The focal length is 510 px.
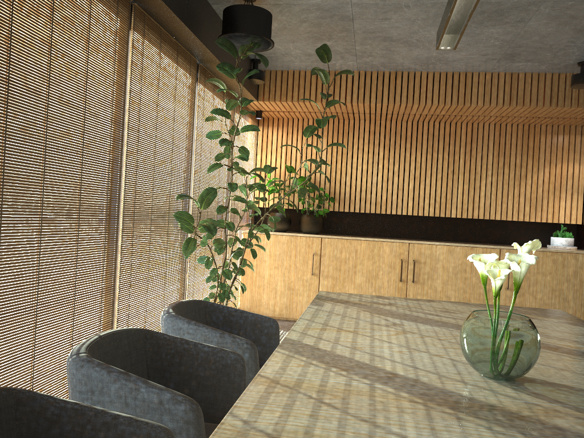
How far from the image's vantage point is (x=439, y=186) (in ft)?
25.0

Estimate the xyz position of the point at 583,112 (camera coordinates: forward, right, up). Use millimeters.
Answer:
(6477, 3729, 1369)

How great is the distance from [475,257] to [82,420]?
1.56 metres

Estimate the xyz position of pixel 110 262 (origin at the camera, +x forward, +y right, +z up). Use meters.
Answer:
(3.73, -1.33, -0.32)

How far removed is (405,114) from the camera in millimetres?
7274

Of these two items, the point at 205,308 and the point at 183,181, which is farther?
the point at 183,181

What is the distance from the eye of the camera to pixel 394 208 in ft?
25.4

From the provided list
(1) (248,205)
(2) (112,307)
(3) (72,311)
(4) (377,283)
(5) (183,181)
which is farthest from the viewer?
(4) (377,283)

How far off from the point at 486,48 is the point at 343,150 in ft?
9.08

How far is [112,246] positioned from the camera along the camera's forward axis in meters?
3.74

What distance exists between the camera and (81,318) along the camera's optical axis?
3.39 metres

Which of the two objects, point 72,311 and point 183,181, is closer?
point 72,311

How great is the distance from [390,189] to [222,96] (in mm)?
3019

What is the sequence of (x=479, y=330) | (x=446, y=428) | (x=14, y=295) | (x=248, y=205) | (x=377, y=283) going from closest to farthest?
(x=446, y=428), (x=479, y=330), (x=14, y=295), (x=248, y=205), (x=377, y=283)

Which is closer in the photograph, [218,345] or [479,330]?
[479,330]

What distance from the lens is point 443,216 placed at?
7.62m

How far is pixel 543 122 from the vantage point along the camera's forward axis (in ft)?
23.8

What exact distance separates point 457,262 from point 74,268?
5265 millimetres

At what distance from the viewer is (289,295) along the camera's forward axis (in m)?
7.37

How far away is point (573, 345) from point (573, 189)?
5.53m

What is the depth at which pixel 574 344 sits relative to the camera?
2.62m

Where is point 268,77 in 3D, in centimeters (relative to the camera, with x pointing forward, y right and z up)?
(689, -32, 192)

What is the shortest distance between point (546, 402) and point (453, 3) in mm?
2423
